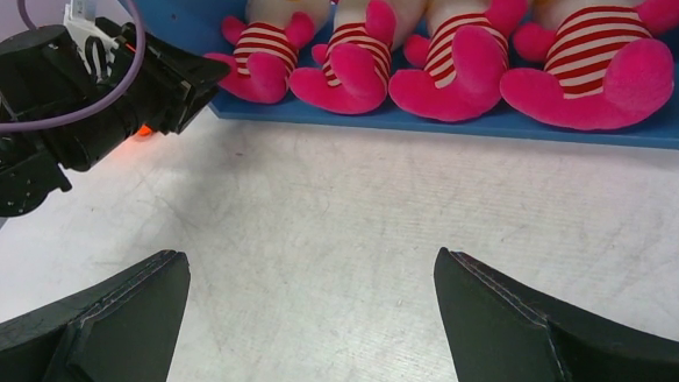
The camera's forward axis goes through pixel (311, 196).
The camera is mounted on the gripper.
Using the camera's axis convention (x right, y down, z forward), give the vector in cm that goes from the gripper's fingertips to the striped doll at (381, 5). (6.9, -19.8, 27.9)
